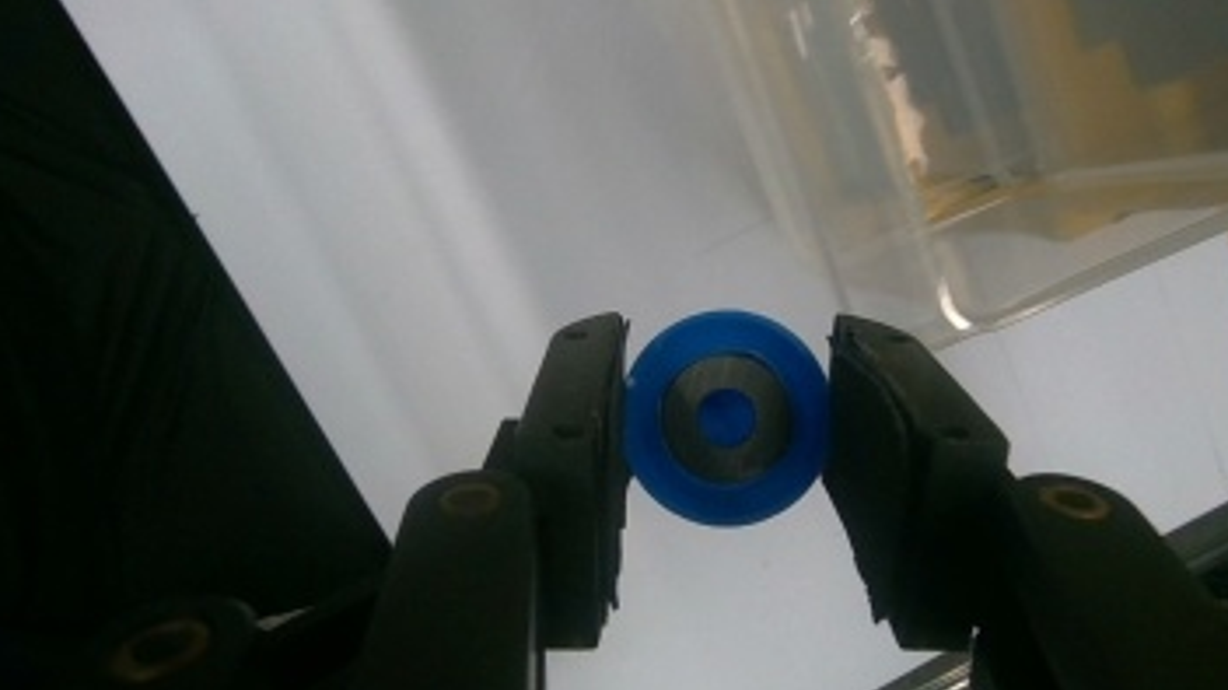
Prompt: Find the distance between the blue disc and the camera.
[a] 42 millimeters [b] 189 millimeters [c] 90 millimeters
Response: c

Prompt: What's the grasp width for the blue disc?
[a] 24 millimeters [b] 50 millimeters
Response: a

